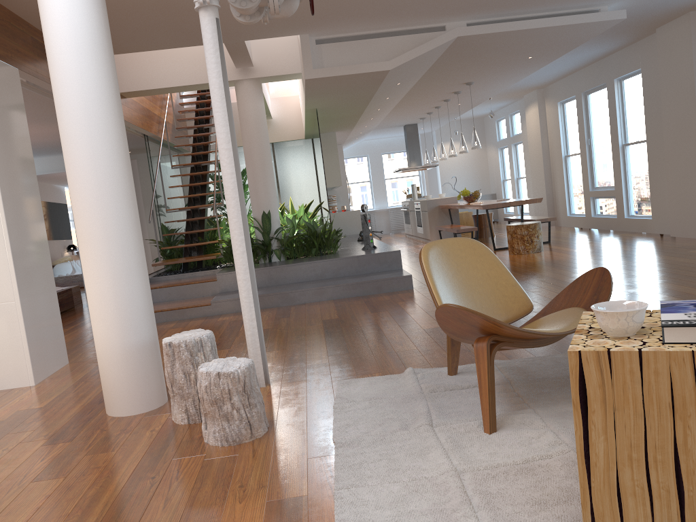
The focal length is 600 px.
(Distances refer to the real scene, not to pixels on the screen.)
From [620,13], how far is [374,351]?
4775mm

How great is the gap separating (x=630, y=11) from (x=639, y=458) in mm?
6612

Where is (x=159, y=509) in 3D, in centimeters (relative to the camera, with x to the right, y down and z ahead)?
(-66, 87, 212)

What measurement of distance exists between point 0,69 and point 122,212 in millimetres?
1976

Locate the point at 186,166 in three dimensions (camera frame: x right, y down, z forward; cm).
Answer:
(-246, -144, 917)

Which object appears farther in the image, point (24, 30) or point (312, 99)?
point (312, 99)

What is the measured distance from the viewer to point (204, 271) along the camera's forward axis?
7.28 metres

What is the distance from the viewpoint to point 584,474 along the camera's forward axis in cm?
165

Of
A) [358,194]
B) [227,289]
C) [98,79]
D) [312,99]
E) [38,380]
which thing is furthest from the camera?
[358,194]

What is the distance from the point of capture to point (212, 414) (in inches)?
104

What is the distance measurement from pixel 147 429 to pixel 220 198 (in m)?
7.82

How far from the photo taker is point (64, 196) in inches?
400

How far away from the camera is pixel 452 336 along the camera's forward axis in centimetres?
269

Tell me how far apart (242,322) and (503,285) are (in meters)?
3.13

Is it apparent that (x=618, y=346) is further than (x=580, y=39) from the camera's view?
No

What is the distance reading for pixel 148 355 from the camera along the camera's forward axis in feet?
10.7

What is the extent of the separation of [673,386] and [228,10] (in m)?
4.69

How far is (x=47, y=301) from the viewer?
4.51 m

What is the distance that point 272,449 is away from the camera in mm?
2524

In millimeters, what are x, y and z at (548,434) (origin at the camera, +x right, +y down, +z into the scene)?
(761, 658, 2284)

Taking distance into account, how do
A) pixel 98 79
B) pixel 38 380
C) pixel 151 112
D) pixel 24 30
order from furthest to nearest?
1. pixel 151 112
2. pixel 24 30
3. pixel 38 380
4. pixel 98 79

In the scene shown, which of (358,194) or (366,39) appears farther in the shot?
(358,194)

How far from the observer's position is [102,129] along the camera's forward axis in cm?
310
